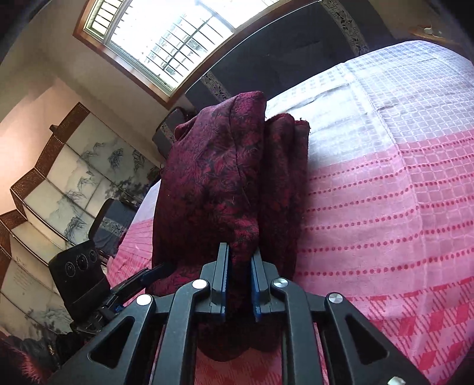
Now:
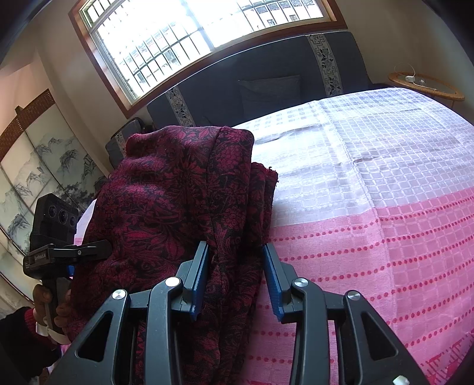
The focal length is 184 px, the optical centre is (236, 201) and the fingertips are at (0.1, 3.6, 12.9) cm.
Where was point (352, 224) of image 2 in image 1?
[380, 158]
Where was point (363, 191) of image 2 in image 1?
[386, 132]
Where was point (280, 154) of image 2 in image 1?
[317, 113]
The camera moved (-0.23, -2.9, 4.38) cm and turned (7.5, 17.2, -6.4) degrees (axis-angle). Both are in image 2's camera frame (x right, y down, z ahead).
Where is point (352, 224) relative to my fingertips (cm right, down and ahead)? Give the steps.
Same point in image 1: (380, 158)
Lens distortion: too large to triangulate
Depth ≈ 13.7 cm
Right of the camera ≈ 10.2 cm
Down from the camera ≈ 2.0 cm
Offset = (right, down, depth) − fingertips = (10.2, 2.0, 13.7) − (0.1, 3.6, 12.9) = (10.1, -1.6, 0.8) cm
Would closing now pinch that exact spot? no
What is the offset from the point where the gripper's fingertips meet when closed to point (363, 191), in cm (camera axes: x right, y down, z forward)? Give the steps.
Same point in image 1: (386, 132)
Lens distortion: too large to triangulate
Depth ≈ 15.3 cm
Right of the camera ≈ 12.8 cm
Down from the camera ≈ -1.1 cm
Offset = (right, down, depth) − fingertips = (12.8, -1.1, 15.3) − (0.1, 3.6, 12.9) = (12.7, -4.7, 2.4) cm
Would closing now pinch that exact spot? no
